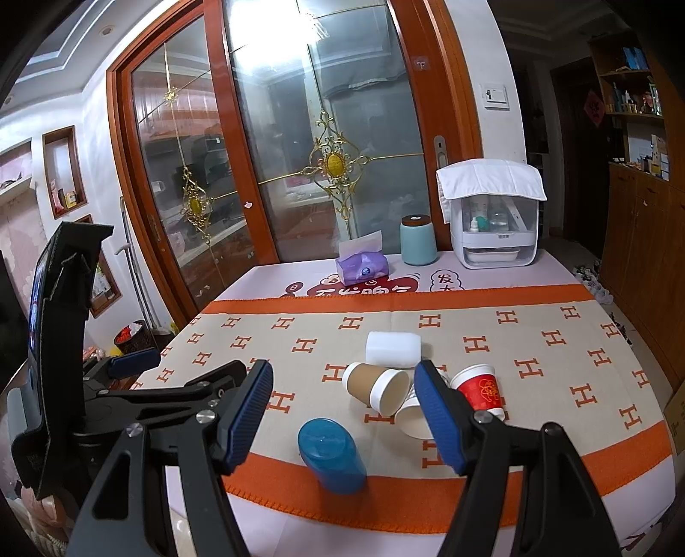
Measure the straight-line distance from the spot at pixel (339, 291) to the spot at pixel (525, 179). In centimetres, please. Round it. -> 59 cm
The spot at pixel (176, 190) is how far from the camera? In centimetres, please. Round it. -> 100 cm
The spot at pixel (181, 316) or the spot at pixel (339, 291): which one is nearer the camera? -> the spot at pixel (339, 291)
